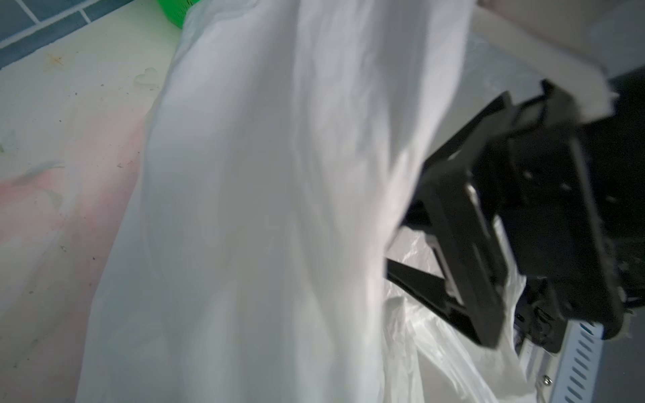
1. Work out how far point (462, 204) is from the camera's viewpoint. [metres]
About 0.06 m.
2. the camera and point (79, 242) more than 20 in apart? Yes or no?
No.
